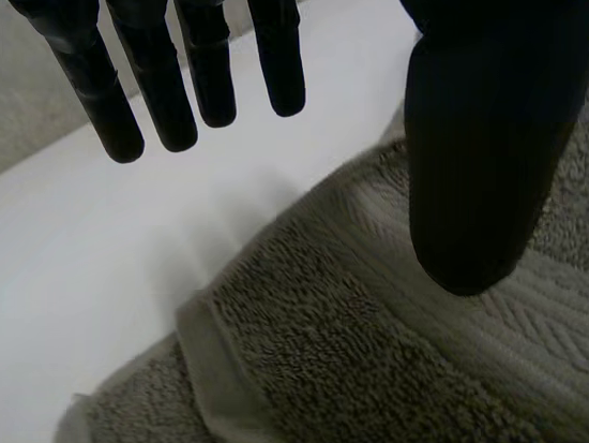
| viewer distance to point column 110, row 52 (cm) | 54.0 |
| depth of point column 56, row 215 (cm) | 40.0 |
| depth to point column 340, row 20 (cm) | 51.9 |
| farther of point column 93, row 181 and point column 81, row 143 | point column 81, row 143 |
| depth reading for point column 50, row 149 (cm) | 54.0 |
